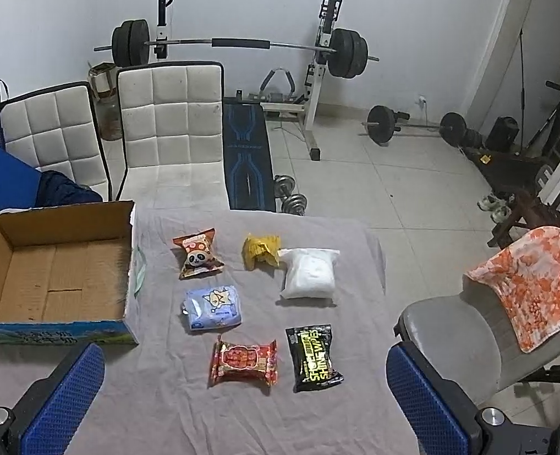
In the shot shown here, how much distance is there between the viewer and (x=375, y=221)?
1.888 m

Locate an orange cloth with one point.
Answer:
[533, 289]

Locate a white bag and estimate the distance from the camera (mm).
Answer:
(309, 280), 620 mm

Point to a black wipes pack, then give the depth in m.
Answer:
(314, 358), 0.551 m

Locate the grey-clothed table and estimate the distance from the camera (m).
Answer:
(220, 432), 0.452 m

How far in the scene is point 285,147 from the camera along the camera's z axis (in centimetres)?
222.5

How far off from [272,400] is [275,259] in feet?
0.891

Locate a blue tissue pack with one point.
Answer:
[213,307]

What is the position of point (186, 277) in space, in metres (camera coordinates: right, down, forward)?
(-0.177, 0.095, 0.625)

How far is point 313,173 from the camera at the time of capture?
2.104 metres

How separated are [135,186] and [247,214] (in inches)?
25.77

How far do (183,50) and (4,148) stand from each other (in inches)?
53.09

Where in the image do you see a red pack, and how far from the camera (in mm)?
(244, 361), 518 mm

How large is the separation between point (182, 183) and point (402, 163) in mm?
1712

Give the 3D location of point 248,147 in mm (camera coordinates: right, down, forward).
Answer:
(-169, -443, 1835)

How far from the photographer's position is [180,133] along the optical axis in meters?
1.216

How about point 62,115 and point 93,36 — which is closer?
point 62,115

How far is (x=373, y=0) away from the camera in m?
1.830

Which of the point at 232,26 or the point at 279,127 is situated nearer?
the point at 232,26

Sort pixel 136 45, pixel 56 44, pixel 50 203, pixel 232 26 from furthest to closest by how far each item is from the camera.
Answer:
pixel 232 26
pixel 136 45
pixel 56 44
pixel 50 203

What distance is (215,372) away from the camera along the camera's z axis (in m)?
0.508

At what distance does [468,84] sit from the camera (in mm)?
2363

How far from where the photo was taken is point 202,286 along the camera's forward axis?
618 millimetres
